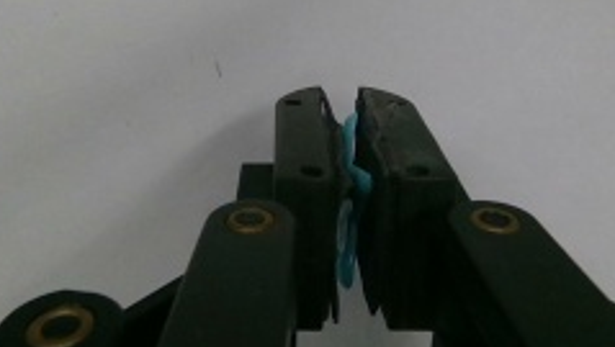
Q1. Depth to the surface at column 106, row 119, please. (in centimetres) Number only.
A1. 11.7

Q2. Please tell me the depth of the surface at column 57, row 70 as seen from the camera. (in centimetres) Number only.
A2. 11.9

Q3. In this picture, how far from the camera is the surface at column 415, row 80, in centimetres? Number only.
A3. 12.2

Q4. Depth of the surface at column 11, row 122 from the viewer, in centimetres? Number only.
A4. 11.7

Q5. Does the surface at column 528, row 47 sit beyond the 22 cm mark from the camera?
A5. no

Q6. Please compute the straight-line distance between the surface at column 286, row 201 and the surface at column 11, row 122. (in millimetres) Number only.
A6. 71

